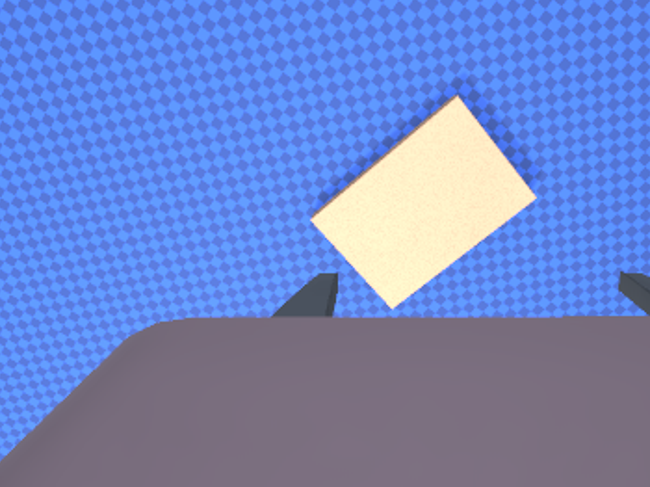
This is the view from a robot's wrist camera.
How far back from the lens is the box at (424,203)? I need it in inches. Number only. 15.5
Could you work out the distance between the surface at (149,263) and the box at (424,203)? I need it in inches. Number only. 10.1
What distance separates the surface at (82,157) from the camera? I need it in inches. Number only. 17.1
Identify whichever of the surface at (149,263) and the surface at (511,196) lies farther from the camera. surface at (149,263)
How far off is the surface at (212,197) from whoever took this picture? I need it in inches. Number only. 17.1
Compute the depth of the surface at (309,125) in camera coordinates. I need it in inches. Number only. 15.9
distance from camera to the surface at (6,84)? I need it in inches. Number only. 16.6
